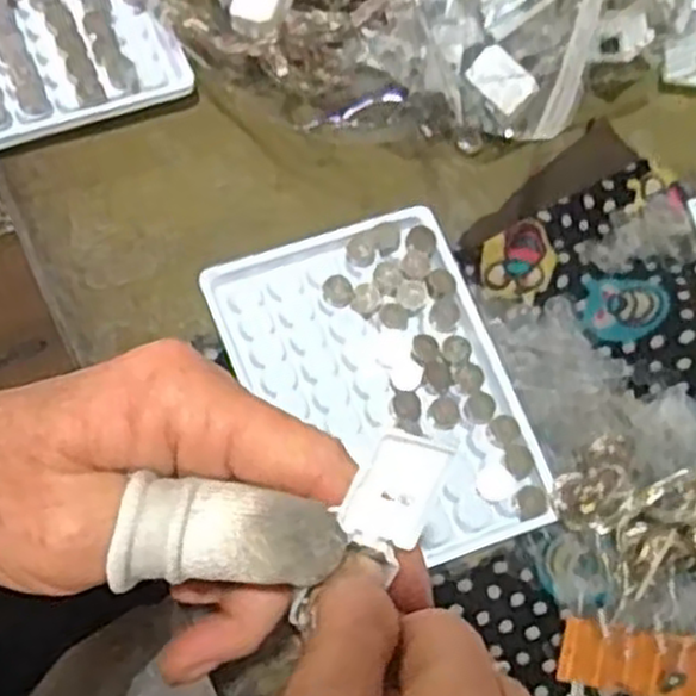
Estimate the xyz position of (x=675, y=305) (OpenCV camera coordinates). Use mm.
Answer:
(124, -15, 375)

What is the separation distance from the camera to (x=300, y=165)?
1.292 ft

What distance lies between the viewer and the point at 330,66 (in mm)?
375

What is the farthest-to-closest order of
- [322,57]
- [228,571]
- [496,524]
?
[322,57], [496,524], [228,571]

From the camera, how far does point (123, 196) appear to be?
14.63 inches

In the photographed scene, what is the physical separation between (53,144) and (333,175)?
11.2 cm

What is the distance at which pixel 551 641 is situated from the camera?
12.96 inches

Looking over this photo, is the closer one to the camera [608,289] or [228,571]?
[228,571]

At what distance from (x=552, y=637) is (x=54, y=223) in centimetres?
23.9

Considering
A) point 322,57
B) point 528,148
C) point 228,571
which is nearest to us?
point 228,571

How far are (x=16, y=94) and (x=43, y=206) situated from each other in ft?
0.15

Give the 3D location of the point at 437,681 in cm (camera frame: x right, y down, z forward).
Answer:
(1.8, 6.6, 18.3)

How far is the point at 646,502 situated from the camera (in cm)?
33.7

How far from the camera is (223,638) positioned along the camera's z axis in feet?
0.78

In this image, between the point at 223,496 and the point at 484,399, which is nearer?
the point at 223,496

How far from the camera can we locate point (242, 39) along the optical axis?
0.37m

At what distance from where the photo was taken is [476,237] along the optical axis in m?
0.38

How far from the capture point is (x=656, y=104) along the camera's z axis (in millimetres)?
444

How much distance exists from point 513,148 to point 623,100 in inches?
2.47

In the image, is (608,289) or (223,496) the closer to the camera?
(223,496)

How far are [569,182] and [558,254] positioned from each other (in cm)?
3.8

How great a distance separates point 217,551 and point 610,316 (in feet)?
0.71

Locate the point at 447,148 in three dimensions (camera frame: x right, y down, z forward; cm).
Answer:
(4.0, -8.2, 41.1)
